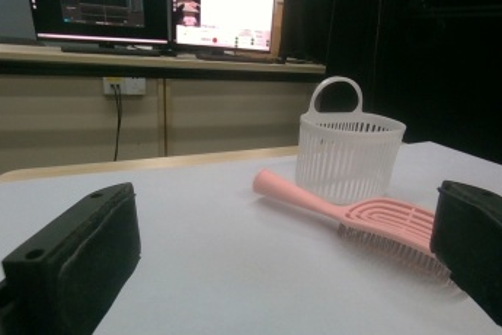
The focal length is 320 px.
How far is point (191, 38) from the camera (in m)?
1.716
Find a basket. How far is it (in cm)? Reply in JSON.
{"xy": [348, 142], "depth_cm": 34.3}
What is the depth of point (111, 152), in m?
1.444
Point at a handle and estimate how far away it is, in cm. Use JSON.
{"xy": [271, 185], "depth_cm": 35.7}
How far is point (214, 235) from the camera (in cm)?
30.5
